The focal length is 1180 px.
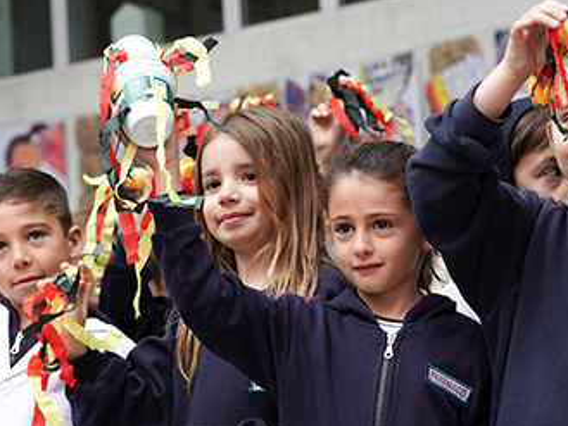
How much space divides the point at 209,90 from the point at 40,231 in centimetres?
387

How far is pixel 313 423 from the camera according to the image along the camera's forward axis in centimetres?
237

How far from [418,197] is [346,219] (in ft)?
1.45

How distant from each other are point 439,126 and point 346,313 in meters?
0.57

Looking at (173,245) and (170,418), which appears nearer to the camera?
(173,245)

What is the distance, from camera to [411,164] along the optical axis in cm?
211

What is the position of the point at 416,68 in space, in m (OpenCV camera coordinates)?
(0.66, -0.72, 5.82)

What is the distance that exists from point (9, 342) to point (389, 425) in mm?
1106

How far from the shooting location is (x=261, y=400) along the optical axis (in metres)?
2.64

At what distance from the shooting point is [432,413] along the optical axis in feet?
7.58

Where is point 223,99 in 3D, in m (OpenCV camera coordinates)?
(-0.33, -0.63, 6.63)

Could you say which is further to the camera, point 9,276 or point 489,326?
point 9,276

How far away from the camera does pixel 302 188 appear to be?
289cm

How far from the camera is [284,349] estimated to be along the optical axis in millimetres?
2427

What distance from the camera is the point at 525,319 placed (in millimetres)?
2138

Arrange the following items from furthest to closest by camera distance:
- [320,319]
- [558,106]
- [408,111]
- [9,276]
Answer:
[408,111]
[9,276]
[320,319]
[558,106]

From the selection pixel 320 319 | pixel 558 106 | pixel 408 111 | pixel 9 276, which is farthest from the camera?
pixel 408 111

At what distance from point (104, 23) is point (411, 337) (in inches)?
221

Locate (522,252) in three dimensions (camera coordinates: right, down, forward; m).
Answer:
(0.45, 0.07, 2.21)

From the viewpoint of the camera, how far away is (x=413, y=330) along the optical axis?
2407 mm

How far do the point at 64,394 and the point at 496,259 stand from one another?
1185mm

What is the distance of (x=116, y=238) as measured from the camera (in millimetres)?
4082
